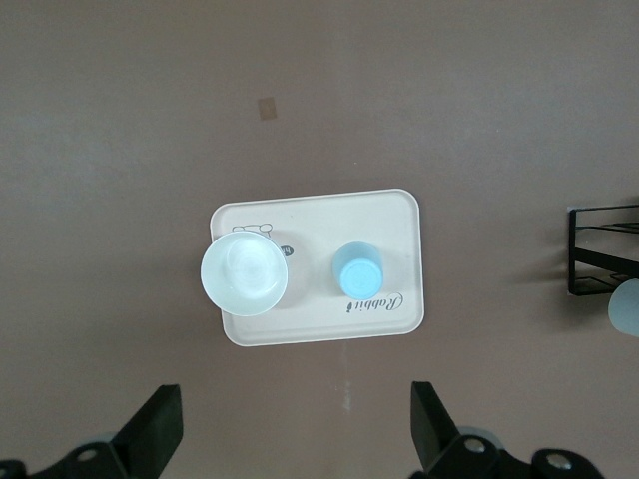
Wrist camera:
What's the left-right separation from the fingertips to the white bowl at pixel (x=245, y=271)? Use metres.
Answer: My estimate is 0.103 metres left.
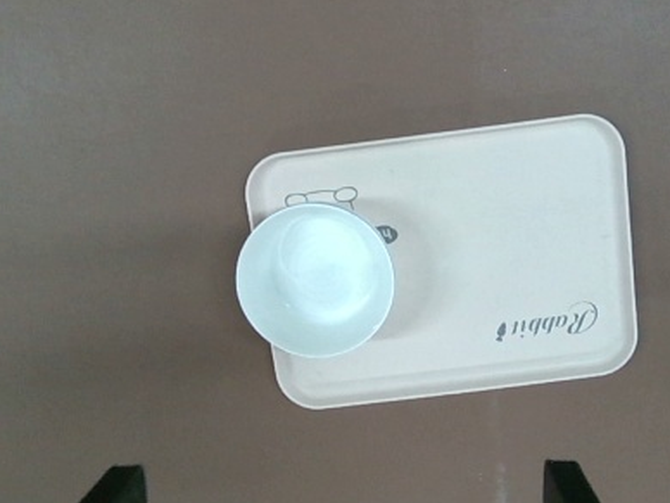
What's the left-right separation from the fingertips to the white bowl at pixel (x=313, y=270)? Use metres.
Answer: My estimate is 0.052 metres left.
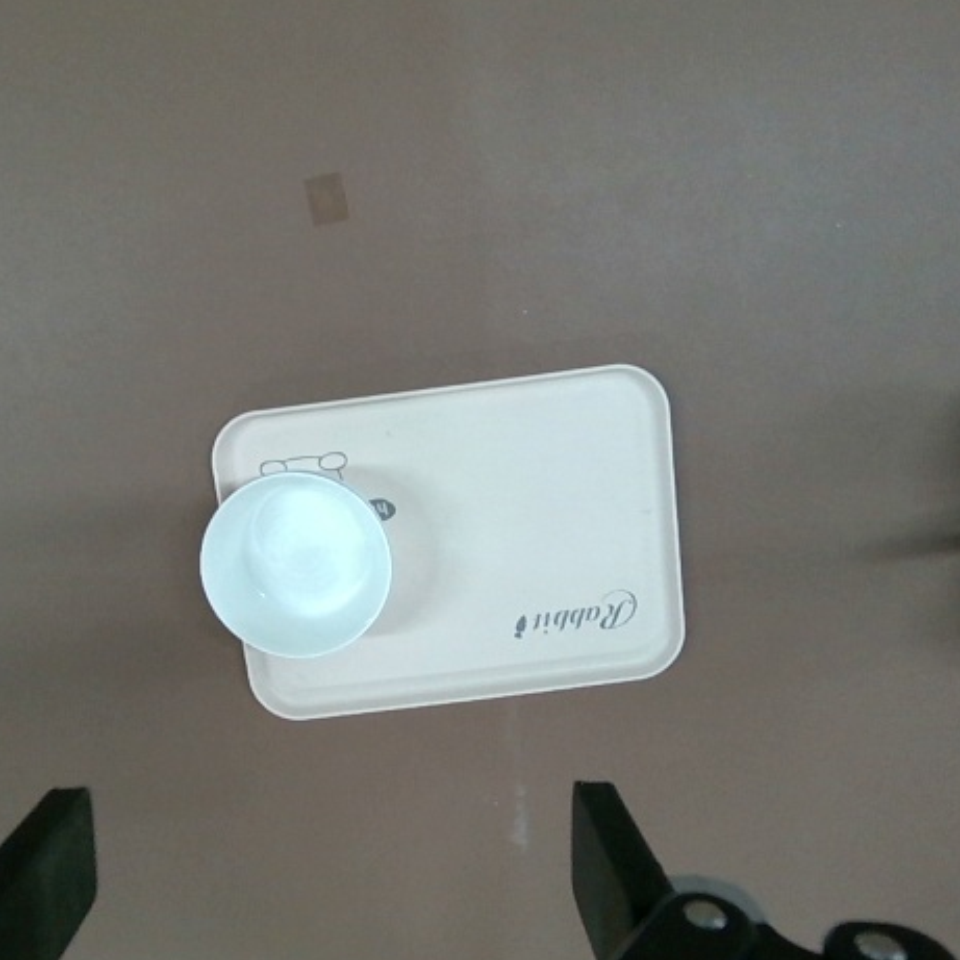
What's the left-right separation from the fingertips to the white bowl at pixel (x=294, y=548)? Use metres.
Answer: My estimate is 0.052 metres left.
